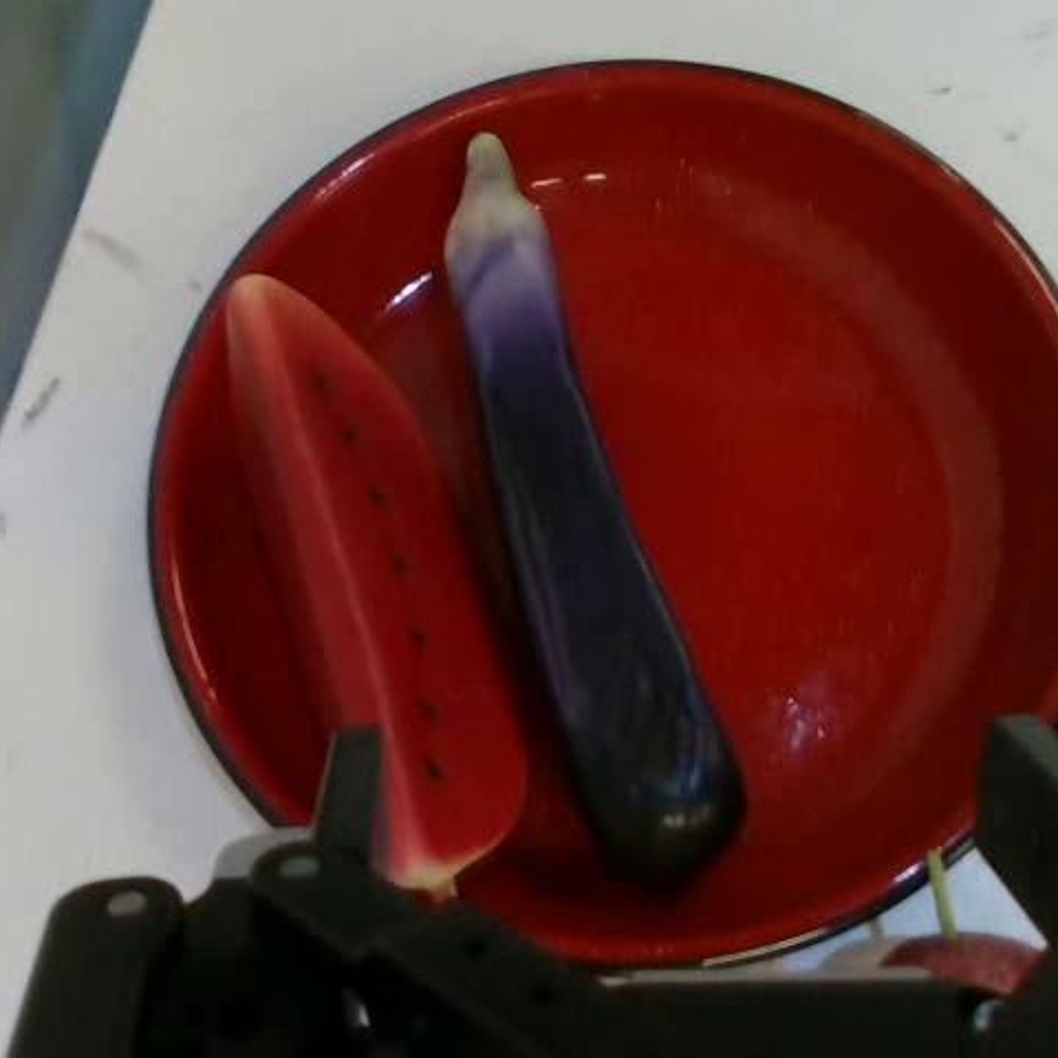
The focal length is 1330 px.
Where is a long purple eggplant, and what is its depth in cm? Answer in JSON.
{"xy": [657, 781], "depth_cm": 31.3}
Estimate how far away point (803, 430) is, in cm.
37.5
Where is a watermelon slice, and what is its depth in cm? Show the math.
Location: (369, 552)
Opposite edges: (276, 280), (468, 862)
Apparent size = √((468 − 276)² + (862 − 280)²) = 613 px
Real size ≈ 14.9 cm
Distance from the camera = focal length × real size / apparent size = 1330 × 14.9 / 613 = 32.3 cm
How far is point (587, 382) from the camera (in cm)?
38.9
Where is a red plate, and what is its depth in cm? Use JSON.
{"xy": [838, 373], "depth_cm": 37.8}
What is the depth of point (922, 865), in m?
0.30
